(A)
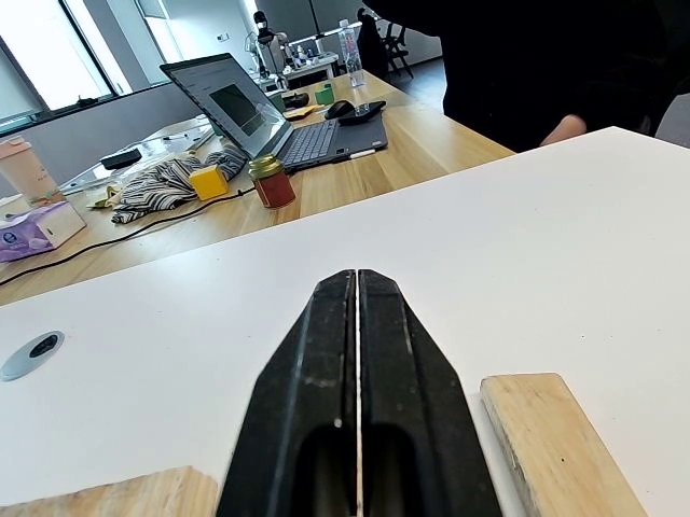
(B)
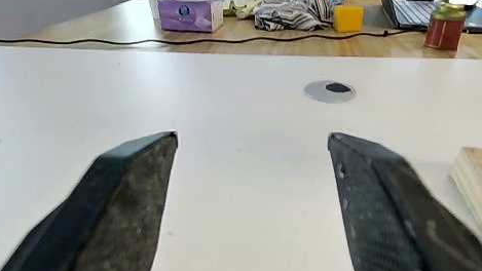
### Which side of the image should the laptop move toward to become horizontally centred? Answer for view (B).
left

